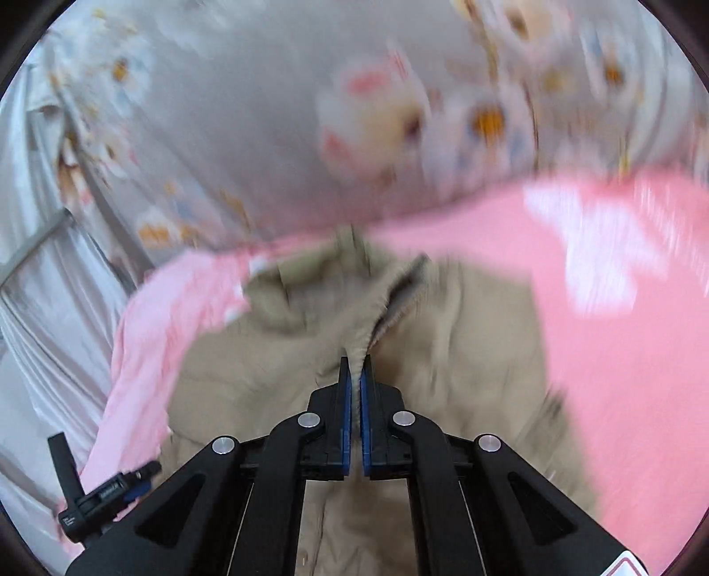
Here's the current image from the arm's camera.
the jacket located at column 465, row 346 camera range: 0.248m
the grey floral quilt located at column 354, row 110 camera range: 0.315m
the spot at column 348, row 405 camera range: 0.085m
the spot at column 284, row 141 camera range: 0.357m
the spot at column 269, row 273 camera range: 0.400m
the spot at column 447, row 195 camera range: 0.448m
